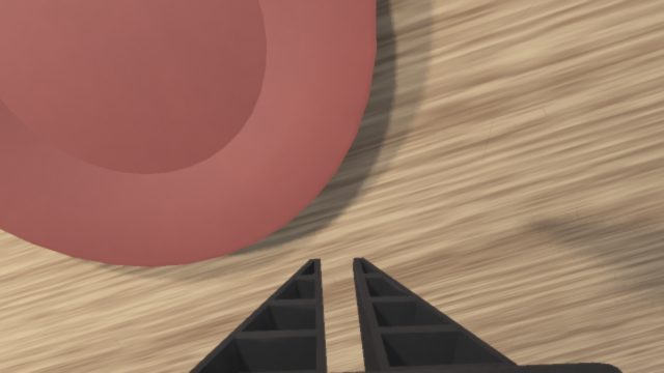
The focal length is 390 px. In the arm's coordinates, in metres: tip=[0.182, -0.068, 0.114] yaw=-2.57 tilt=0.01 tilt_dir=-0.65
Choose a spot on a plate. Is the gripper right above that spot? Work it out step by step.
Plate: pixel (174, 120)
Going straight down, the gripper lands at: (328, 179)
Gap right in the picture ~ -0.083 m
Gap up in the picture ~ 0.038 m
Picture right, in the arm's axes = (cos(yaw), sin(yaw)) = (cos(-2.57), sin(-2.57)) = (-0.841, -0.541)
Picture up, in the arm's axes = (-sin(yaw), cos(yaw)) = (0.541, -0.841)
Move = gap right * picture right + gap up * picture up = -0.083 * (-0.841, -0.541) + 0.038 * (0.541, -0.841) = (0.090, 0.013) m
Target = tip + move = (0.182, -0.068) + (0.090, 0.013) = (0.272, -0.055) m
Distance to move = sqrt(0.090**2 + 0.013**2) = 0.091 m
Lined up (within 0.02 m)? 0.091 >= 0.02, so no
